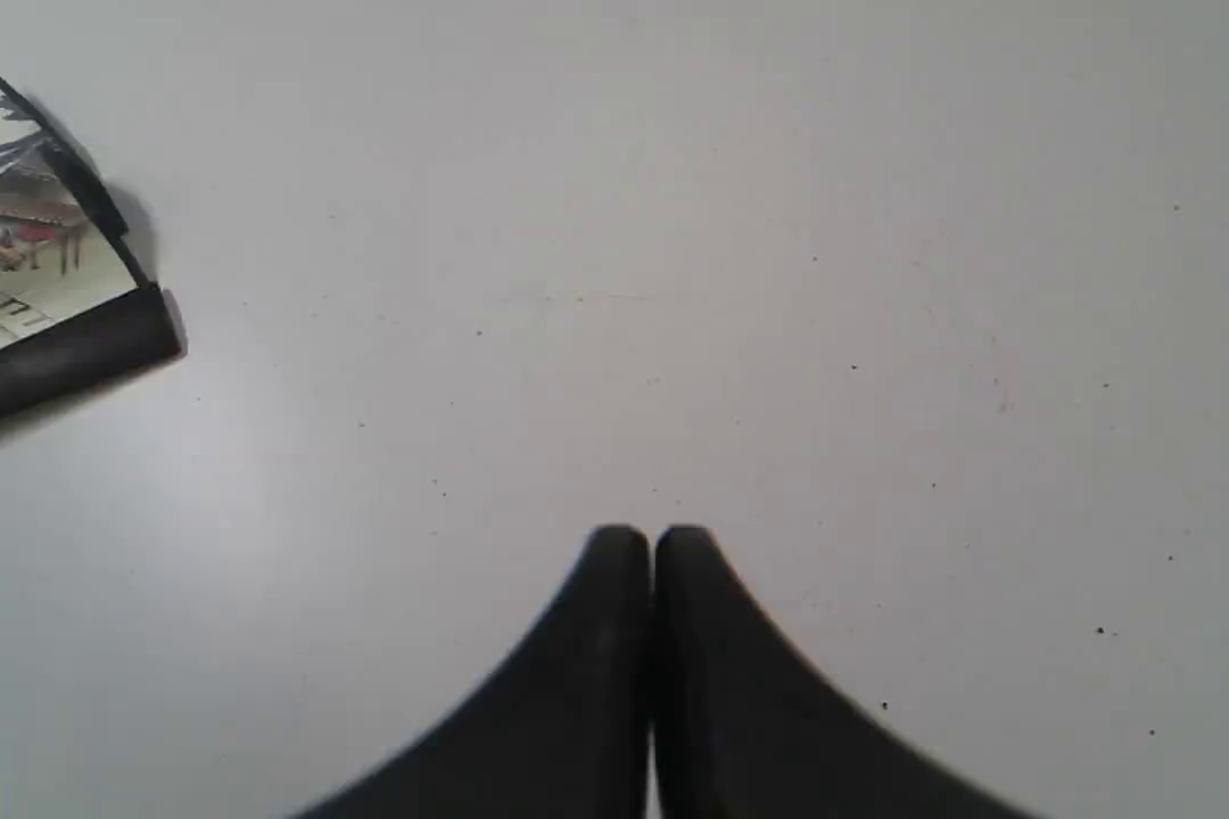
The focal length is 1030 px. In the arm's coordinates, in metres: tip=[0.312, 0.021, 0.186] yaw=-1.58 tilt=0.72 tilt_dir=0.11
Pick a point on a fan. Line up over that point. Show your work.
Fan: pixel (10, 286)
Spot straight below the gripper: (712, 700)
Error right in the picture: about -0.256 m
Error up in the picture: about 0.147 m
Picture right, in the arm's axes = (cos(yaw), sin(yaw)) = (cos(-1.58), sin(-1.58)) = (-0.009, -1.000)
Picture up, in the arm's axes = (-sin(yaw), cos(yaw)) = (1.000, -0.009)
Move = error right * picture right + error up * picture up = -0.256 * (-0.009, -1.000) + 0.147 * (1.000, -0.009) = (0.149, 0.255) m
Target = tip + move = (0.312, 0.021) + (0.149, 0.255) = (0.461, 0.276) m
Distance to move = sqrt(0.149^2 + 0.255^2) = 0.295 m
Already lined up (within 0.02 m)? 0.295 >= 0.02, so no
